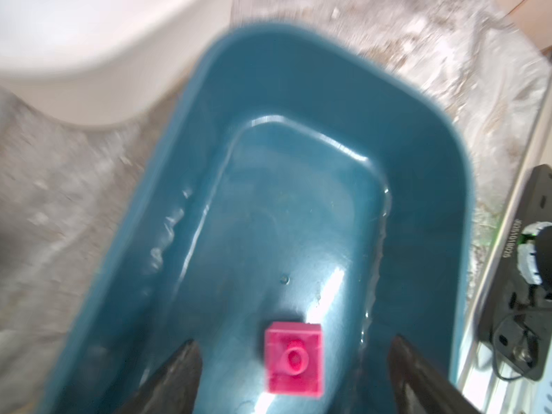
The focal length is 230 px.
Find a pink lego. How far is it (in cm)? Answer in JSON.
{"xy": [295, 347], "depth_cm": 12.9}
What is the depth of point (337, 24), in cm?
21.8
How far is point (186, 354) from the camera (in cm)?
8.3
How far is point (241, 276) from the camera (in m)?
0.156
